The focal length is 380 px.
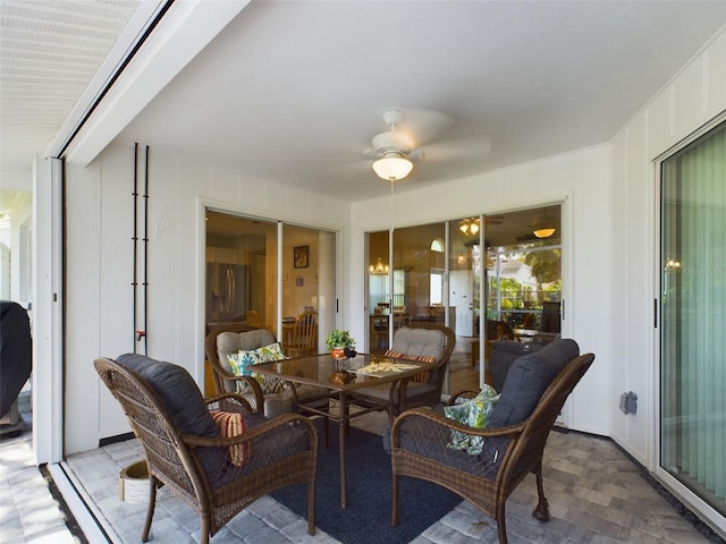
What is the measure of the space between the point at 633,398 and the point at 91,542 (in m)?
3.64

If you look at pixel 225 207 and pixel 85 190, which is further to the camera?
pixel 225 207

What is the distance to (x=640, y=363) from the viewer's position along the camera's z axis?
2.91 metres

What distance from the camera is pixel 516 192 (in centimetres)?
407

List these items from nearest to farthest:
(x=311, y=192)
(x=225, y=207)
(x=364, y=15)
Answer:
(x=364, y=15), (x=225, y=207), (x=311, y=192)

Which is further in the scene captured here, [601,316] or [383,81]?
[601,316]

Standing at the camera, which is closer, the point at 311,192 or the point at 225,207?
the point at 225,207

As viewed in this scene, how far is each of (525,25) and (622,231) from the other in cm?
208

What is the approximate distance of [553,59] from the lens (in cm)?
220

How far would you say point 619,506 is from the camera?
2322 millimetres

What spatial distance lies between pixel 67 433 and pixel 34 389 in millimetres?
441

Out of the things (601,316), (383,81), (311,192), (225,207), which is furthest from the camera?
(311,192)

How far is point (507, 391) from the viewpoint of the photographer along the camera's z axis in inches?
70.7

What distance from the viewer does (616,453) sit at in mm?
3100

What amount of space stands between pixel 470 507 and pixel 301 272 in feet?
11.3

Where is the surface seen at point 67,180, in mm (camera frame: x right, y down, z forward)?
(-2387, -738, 3096)

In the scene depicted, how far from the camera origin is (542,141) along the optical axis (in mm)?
3416

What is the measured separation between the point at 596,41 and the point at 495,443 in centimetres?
215

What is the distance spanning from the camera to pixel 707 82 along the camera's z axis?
6.92 ft

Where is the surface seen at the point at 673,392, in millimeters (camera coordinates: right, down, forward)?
(2075, 808, 2562)

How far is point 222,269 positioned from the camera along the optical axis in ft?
13.7

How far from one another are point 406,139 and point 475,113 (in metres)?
0.58

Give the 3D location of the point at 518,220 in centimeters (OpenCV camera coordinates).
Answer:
(169, -56, 416)
